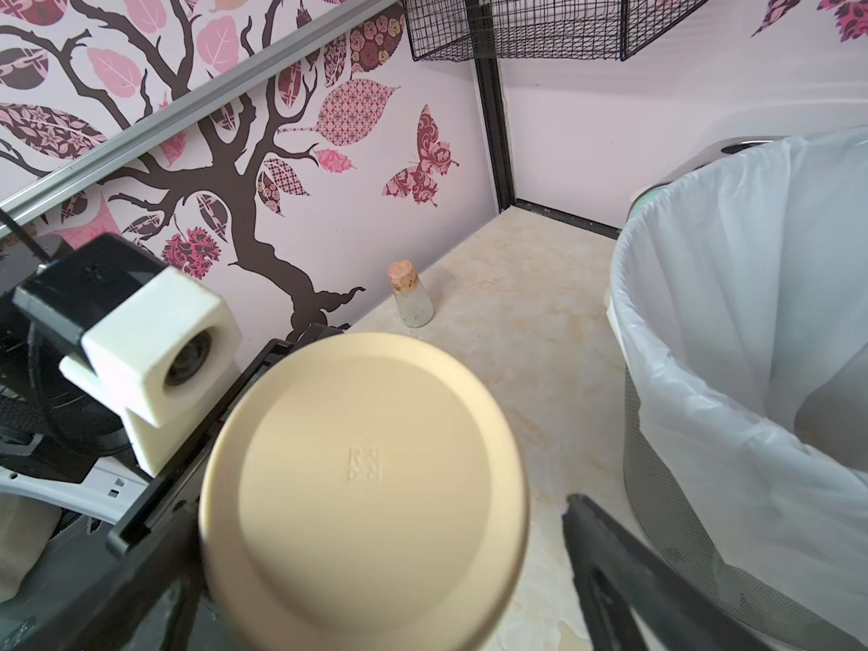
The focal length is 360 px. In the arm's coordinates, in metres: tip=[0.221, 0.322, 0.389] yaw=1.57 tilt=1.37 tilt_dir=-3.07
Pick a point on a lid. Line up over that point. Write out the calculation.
Lid: pixel (363, 479)
Spot straight below the gripper: (388, 521)
Offset right in the image ≈ -0.004 m
Offset up in the image ≈ 0.007 m
Image right, in the arm's axes = (cos(yaw), sin(yaw)) = (cos(1.57), sin(1.57)) = (0.001, 1.000)
Image up, in the arm's axes = (-sin(yaw), cos(yaw)) = (-1.000, 0.001)
Move = offset right × image right + offset up × image up = -0.004 × (0.001, 1.000) + 0.007 × (-1.000, 0.001) = (-0.007, -0.004) m
Target = tip + move = (0.221, 0.322) + (-0.007, -0.004) = (0.214, 0.318) m
Distance to move = √((-0.007)² + (-0.004)²) = 0.008 m
Lined up already (within 0.02 m)? 0.008 < 0.02, so yes
